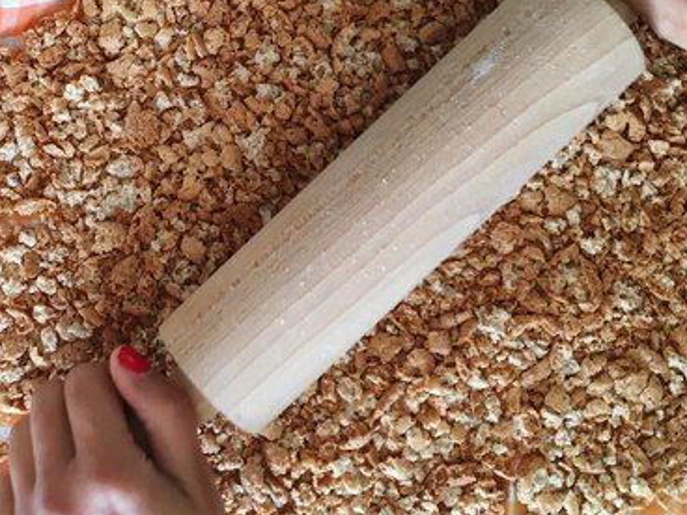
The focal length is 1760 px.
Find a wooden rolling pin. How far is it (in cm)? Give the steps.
Pixel: (400, 198)
Edges: (195, 396), (616, 4)
Apparent span = sqrt((616 - 195)^2 + (396 - 4)^2) = 575 px
Real span: about 23.1 cm
Depth = focal length * real span / apparent span = 1760 * 23.1 / 575 = 70.7 cm
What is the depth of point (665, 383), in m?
0.758
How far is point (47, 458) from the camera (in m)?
0.704
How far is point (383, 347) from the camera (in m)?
0.750
